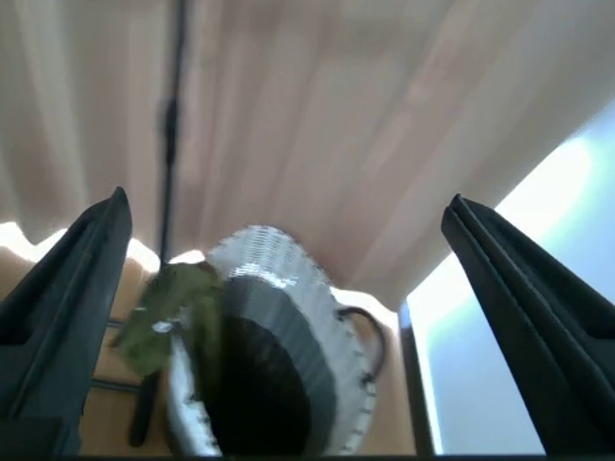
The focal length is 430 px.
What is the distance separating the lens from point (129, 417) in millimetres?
919

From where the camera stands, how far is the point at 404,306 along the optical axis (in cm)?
131.1

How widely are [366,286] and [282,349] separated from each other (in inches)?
16.88

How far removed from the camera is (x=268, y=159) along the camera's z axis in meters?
0.982

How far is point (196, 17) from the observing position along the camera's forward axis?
27.74 inches

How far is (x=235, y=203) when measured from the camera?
1.077 metres

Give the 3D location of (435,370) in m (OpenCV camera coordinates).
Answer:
(0.320, 0.353, 1.119)

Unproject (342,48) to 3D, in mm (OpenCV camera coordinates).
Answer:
(63, -330, 786)

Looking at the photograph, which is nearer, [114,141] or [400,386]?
[114,141]

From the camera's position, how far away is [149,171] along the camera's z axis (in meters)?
0.974

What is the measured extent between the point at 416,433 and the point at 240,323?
540 millimetres

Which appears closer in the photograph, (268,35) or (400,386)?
(268,35)

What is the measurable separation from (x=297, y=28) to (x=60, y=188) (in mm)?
673

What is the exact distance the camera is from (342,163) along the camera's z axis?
0.980 m

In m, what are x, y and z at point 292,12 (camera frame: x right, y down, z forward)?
(-0.026, -0.371, 0.728)

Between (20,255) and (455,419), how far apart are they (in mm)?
1150

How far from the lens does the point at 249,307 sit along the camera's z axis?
38.82 inches

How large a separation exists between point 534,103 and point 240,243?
1.975ft

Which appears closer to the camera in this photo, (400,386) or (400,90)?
(400,90)

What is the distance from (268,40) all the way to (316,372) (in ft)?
2.098

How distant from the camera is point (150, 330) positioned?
0.617m
